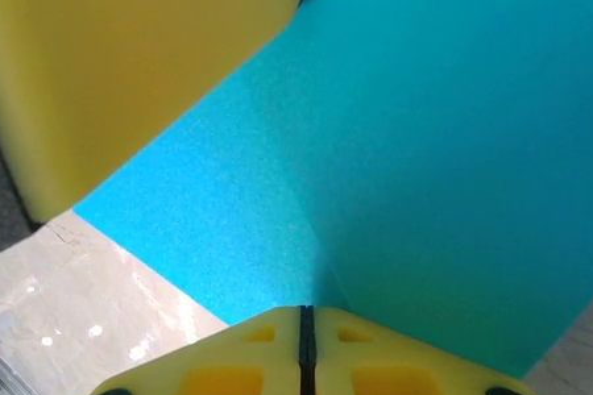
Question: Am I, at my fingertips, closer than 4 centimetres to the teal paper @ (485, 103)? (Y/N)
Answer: N

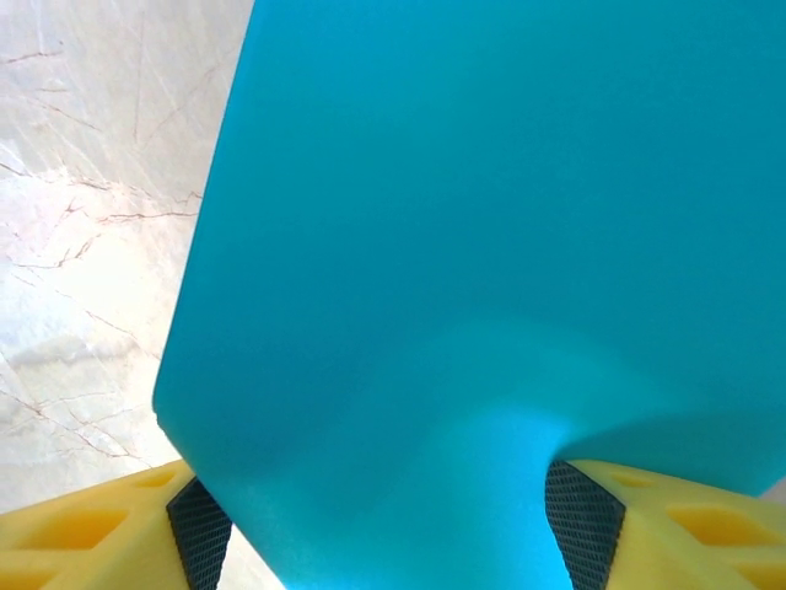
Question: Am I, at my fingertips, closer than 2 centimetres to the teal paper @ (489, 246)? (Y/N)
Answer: N

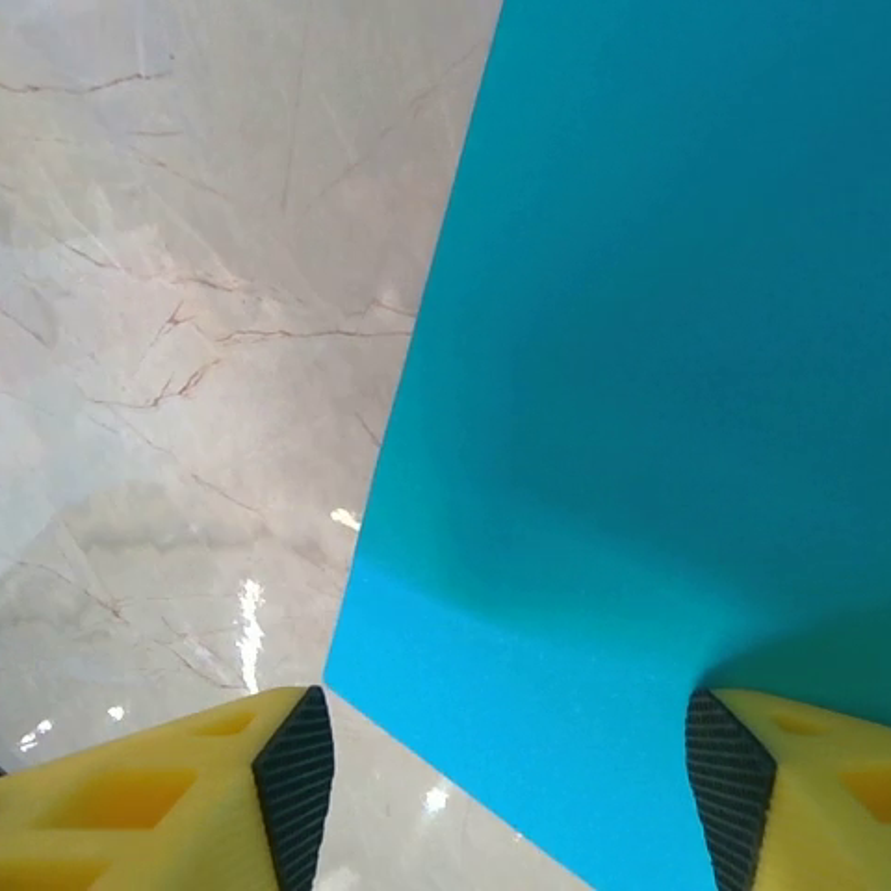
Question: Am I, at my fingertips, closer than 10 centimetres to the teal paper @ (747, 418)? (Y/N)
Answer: Y

